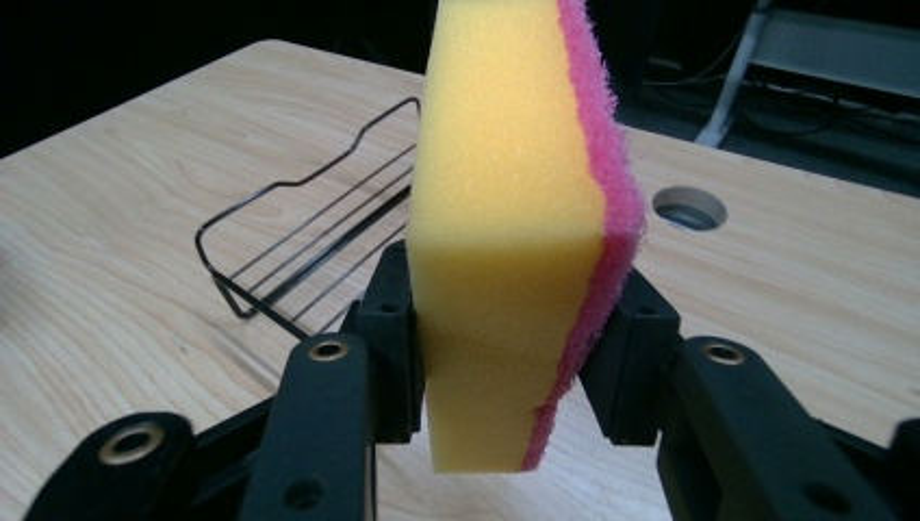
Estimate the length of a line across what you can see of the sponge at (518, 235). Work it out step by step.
Actual size ≈ 3.1 cm
Edge pixels: (406, 235), (639, 235)
Apparent size = 639 - 406 = 233 px
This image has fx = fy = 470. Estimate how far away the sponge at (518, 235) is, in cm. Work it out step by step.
Distance from the camera = focal length · actual size / apparent size = 470 · 3.1 / 233 = 6.3 cm
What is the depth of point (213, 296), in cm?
30.1
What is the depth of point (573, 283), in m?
0.068
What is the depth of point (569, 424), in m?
0.229
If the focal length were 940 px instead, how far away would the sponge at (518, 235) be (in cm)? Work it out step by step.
Distance from the camera = focal length · actual size / apparent size = 940 · 3.1 / 233 = 12.5 cm
